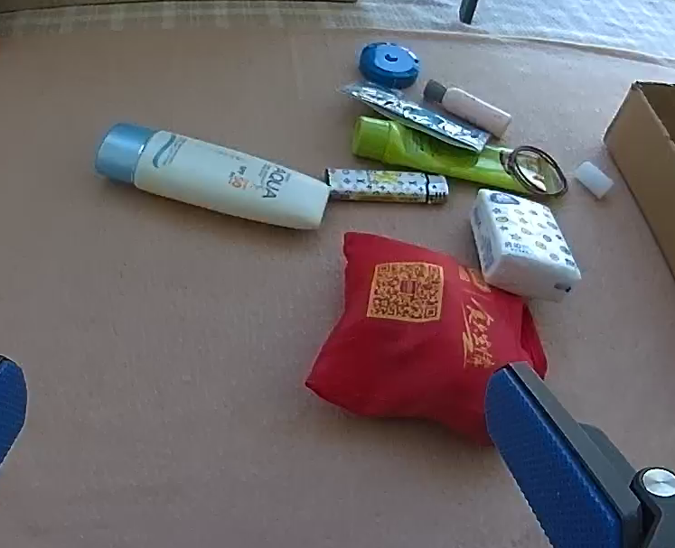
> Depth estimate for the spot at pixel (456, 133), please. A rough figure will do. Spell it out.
Fifteen inches
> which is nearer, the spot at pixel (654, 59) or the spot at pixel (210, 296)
The spot at pixel (210, 296)
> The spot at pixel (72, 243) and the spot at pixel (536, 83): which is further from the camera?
The spot at pixel (536, 83)
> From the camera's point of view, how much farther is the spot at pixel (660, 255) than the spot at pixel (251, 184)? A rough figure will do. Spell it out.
Two inches
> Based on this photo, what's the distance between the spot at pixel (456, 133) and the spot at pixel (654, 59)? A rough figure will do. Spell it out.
Fifteen inches
